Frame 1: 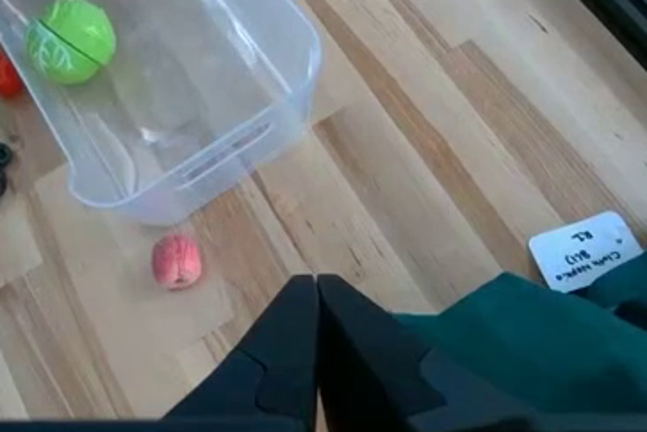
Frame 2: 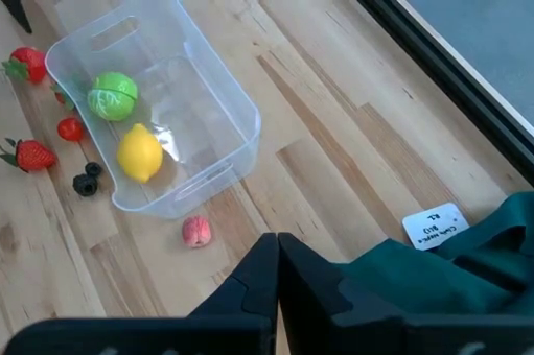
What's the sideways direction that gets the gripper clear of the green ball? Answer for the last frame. Right
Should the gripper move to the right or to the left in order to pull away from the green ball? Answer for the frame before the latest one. Right
